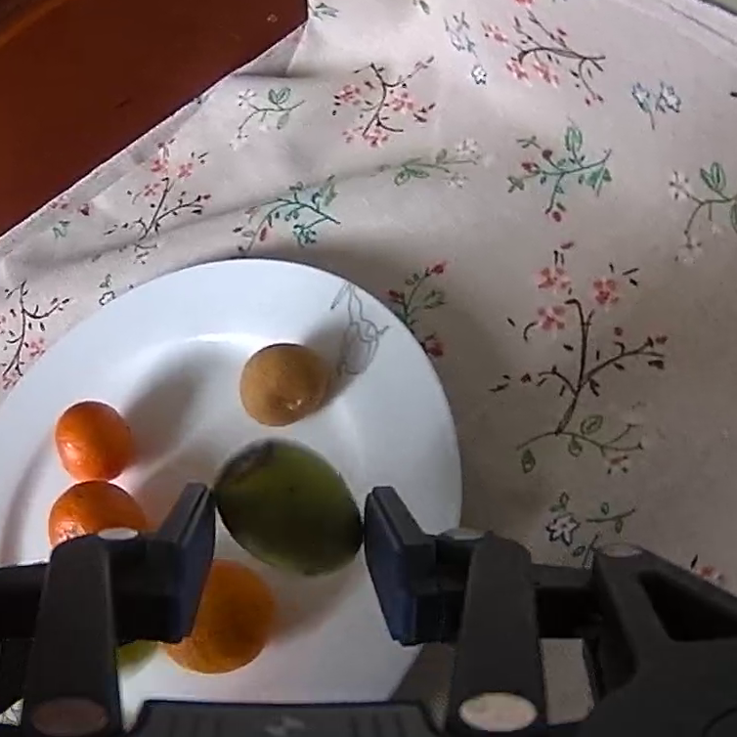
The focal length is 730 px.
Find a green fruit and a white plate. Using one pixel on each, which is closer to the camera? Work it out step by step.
Green fruit: at (283, 501), depth ≈ 13.7 cm
White plate: at (164, 351), depth ≈ 28.8 cm
Comparison: 13.7 < 28.8
Closer to the camera: green fruit
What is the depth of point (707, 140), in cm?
18.7
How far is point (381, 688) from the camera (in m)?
0.173
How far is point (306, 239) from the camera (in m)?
0.293
